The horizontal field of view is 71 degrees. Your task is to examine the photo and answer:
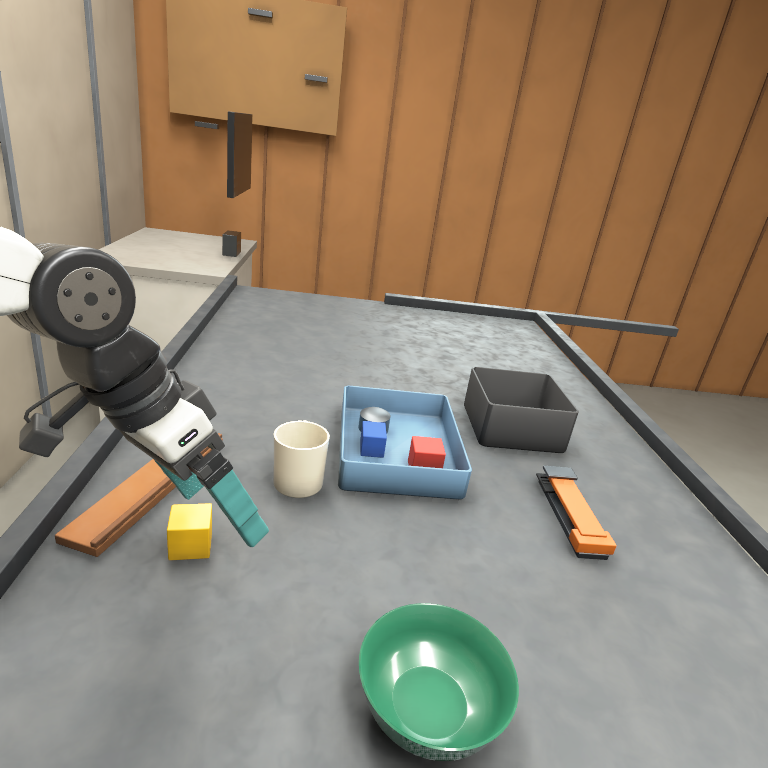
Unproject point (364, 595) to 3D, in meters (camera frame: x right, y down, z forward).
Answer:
(-0.023, 0.252, 0.640)

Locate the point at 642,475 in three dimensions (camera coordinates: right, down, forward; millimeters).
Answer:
(468, 166, 974)

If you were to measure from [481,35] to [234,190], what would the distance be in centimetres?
179.6

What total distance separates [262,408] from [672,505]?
2.419ft

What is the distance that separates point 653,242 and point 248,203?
2548 millimetres

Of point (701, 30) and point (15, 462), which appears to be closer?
point (15, 462)

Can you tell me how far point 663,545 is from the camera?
800mm

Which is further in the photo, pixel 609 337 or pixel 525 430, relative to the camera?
pixel 609 337

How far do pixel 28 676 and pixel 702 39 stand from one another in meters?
3.902

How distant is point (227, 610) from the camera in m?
0.596

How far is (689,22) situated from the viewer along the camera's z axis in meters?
2.936

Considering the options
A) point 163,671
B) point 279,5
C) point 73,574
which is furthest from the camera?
point 279,5

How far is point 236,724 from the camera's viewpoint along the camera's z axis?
486 millimetres

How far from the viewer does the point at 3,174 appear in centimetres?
188.0

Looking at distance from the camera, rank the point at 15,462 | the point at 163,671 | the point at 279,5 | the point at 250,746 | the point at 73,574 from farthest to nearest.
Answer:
the point at 279,5
the point at 15,462
the point at 73,574
the point at 163,671
the point at 250,746

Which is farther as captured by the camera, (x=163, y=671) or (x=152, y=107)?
(x=152, y=107)

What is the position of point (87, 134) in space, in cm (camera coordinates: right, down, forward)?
(-134.6, -113.3, 244.2)

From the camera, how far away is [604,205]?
10.938ft

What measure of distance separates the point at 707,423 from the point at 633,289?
98.1 cm

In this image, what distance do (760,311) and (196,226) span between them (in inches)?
148.57

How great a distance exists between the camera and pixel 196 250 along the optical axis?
234.8 centimetres

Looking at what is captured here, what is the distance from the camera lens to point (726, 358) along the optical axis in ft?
12.570

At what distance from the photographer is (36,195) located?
2.091 m
